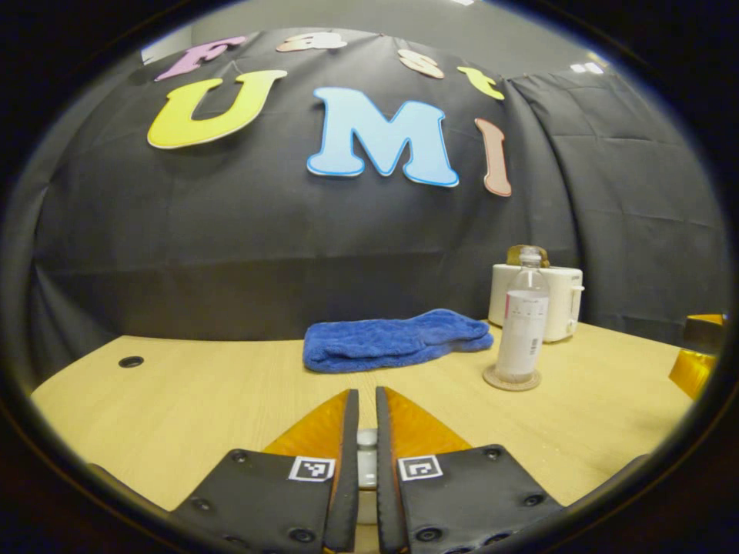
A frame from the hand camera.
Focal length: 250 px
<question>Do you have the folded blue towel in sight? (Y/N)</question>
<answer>Y</answer>
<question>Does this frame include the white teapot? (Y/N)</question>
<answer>N</answer>
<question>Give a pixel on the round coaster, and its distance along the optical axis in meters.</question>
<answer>(512, 385), 0.274 m</answer>
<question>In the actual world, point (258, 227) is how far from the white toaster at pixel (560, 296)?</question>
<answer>0.615 m</answer>
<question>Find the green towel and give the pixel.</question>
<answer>There isn't a green towel in this view.</answer>
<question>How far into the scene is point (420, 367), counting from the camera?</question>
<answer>0.377 m</answer>
